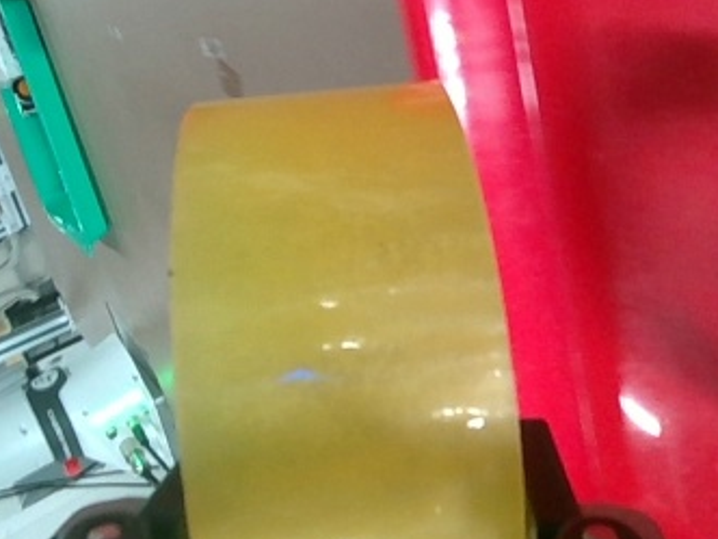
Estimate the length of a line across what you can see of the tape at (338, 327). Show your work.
True size ≈ 5.0 cm
Edge pixels: (174, 399), (508, 354)
Apparent size = √((508 − 174)² + (399 − 354)²) = 337 px
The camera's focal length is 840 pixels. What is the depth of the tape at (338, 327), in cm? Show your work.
Distance = focal length × true size / apparent size = 840 × 5.0 / 337 = 12.5 cm
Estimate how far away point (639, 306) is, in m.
0.270
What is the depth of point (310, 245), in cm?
13.0
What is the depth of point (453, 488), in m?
0.123
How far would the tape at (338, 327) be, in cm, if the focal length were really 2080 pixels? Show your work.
Distance = focal length × true size / apparent size = 2080 × 5.0 / 337 = 30.9 cm
